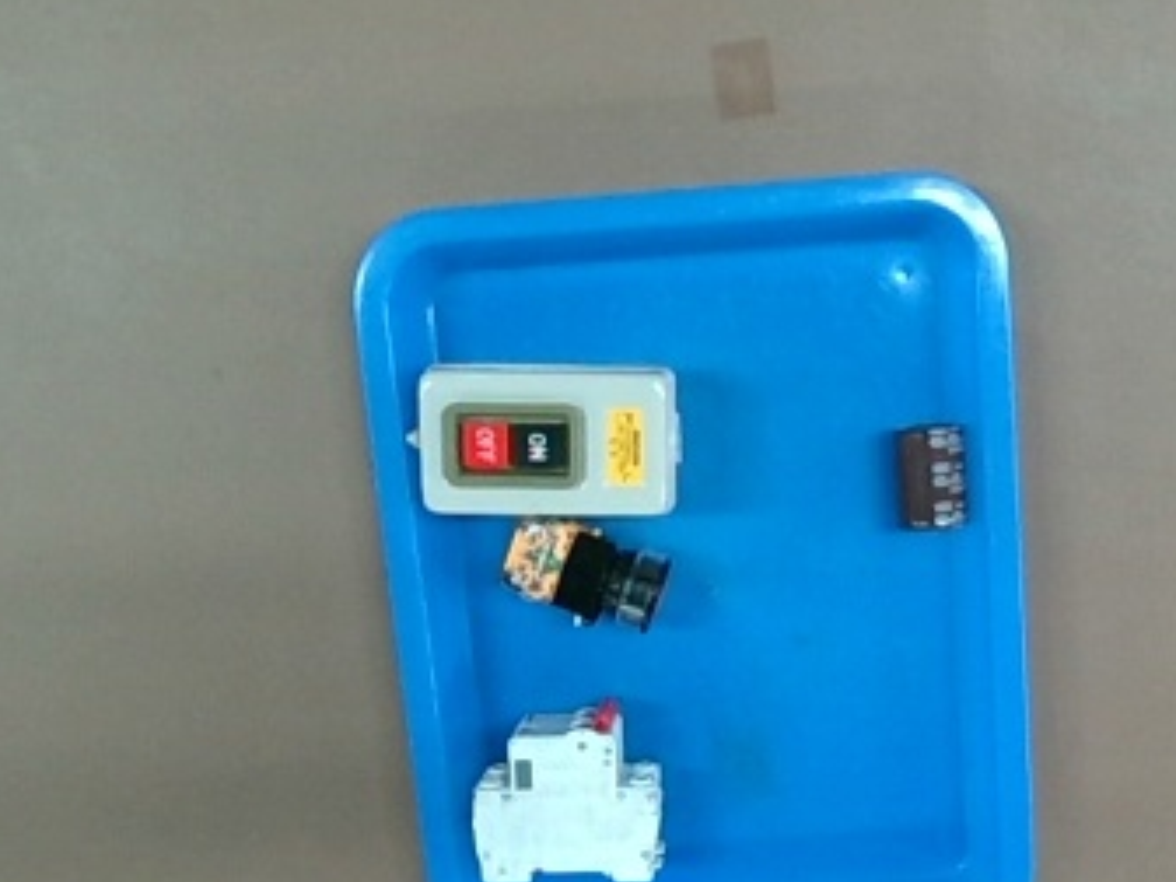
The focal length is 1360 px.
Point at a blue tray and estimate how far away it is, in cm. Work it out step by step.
Location: (817, 691)
Opposite edges: (393, 603), (1021, 554)
Span in pixels = √((1021 - 393)² + (603 - 554)²) = 630 px
True span ≈ 26.4 cm
Distance = focal length × true span / span in pixels = 1360 × 26.4 / 630 = 57.0 cm
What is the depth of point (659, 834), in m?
0.599
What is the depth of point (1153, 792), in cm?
62.1
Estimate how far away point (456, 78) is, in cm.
55.6
